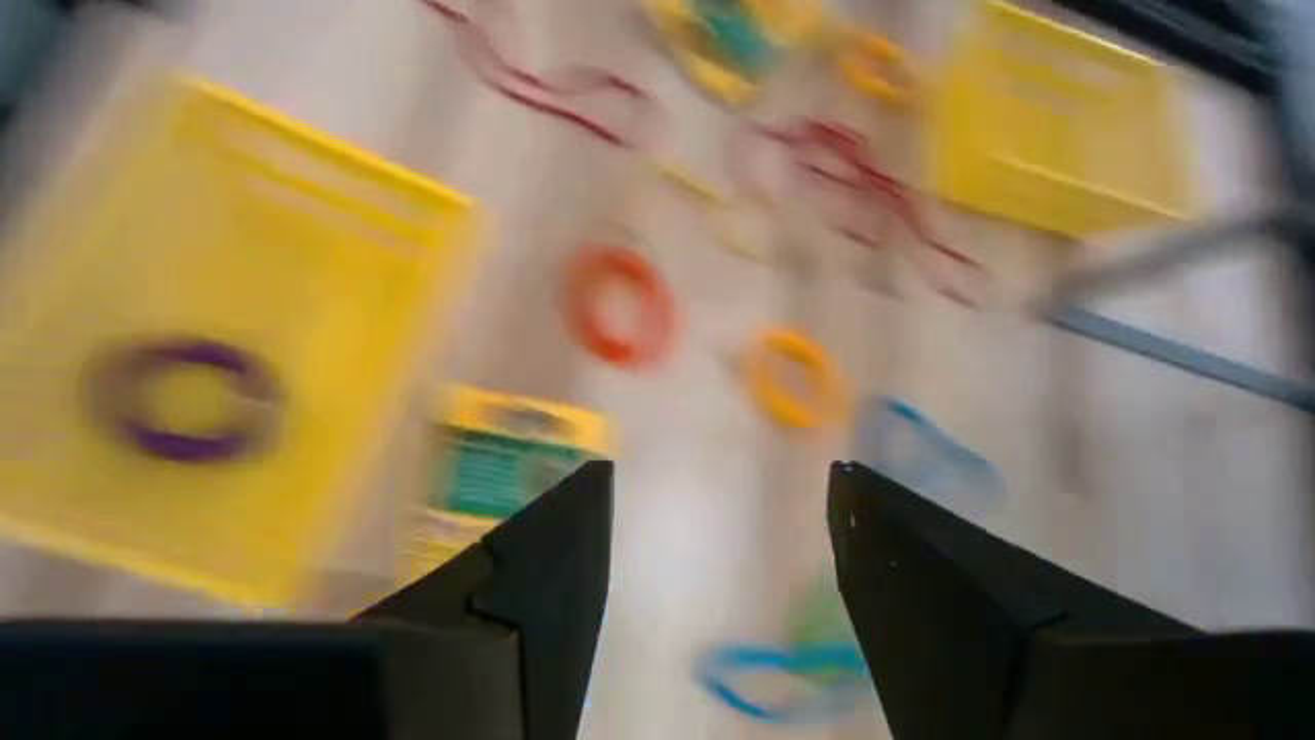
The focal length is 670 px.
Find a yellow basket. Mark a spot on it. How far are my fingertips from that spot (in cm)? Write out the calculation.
Where the fingertips would meet: at (723, 485), depth ≈ 10.9 cm
Yellow basket: at (257, 239), depth ≈ 27.4 cm
Ahead = object depth - fingertip depth = 27.4 - 10.9 = 16.5 cm
Right of the fingertips ≈ -17.6 cm
Down from the fingertips ≈ -7.3 cm
Straight-line distance = √(ahead² + right² + down²) = √(16.5² + (-17.6)² + (-7.3)²) = 25.2 cm
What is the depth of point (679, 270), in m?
0.333
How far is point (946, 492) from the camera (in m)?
0.345
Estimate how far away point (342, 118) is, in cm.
30.2
